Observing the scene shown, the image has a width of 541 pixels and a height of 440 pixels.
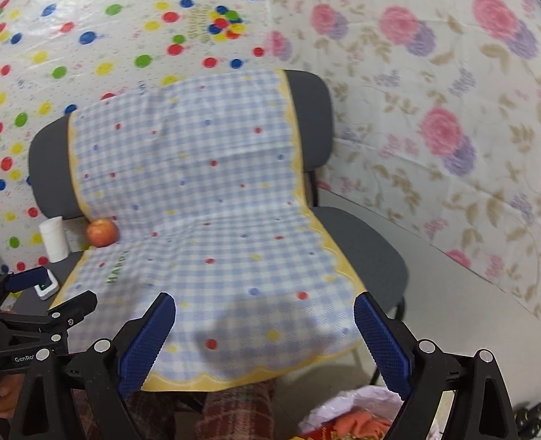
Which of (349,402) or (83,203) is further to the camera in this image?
(83,203)

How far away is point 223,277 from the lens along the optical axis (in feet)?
1.242

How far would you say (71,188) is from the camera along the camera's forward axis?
1.476 ft

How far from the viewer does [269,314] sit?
0.315 metres

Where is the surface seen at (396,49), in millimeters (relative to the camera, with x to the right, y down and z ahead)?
(301, -406, 402)

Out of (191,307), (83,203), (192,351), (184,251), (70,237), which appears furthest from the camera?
(70,237)

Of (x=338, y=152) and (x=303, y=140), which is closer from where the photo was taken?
(x=303, y=140)

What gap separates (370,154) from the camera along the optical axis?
60.0 centimetres

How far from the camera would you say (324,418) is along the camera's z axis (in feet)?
1.040

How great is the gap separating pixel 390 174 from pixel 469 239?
26.6 centimetres

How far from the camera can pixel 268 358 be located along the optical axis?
281 millimetres

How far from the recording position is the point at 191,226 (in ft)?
1.825

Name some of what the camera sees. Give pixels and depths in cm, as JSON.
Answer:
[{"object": "checked cloth", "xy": [202, 219], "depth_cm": 57.7}, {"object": "trash bin", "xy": [354, 425], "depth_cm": 30.5}]

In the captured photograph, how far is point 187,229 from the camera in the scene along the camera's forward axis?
1.791 ft

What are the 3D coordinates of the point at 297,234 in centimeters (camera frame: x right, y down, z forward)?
(5.7, 2.9, 49.3)

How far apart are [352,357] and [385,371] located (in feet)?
2.483

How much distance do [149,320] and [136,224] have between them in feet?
1.795

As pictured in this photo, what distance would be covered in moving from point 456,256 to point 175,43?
3.241 ft
